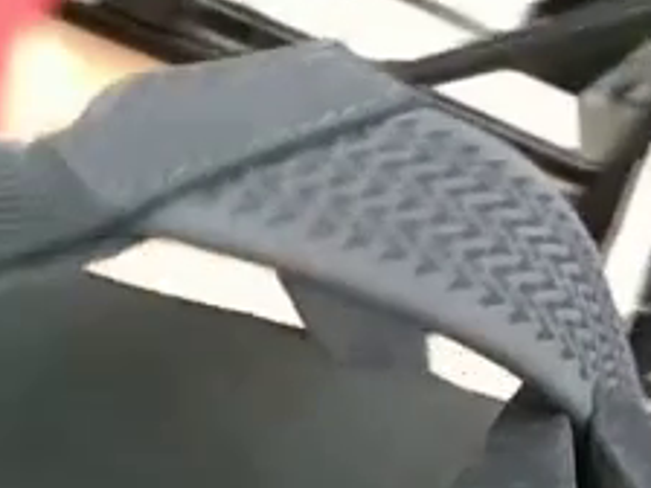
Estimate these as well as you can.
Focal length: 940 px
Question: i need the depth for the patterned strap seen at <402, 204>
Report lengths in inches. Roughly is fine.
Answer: 4 inches

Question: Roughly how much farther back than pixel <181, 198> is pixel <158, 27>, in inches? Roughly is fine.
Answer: 22 inches

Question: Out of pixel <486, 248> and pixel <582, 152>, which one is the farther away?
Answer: pixel <582, 152>

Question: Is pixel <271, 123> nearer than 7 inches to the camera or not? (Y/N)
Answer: Y

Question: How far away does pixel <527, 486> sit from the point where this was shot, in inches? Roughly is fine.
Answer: 3 inches

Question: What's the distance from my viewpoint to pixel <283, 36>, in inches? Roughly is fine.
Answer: 28 inches

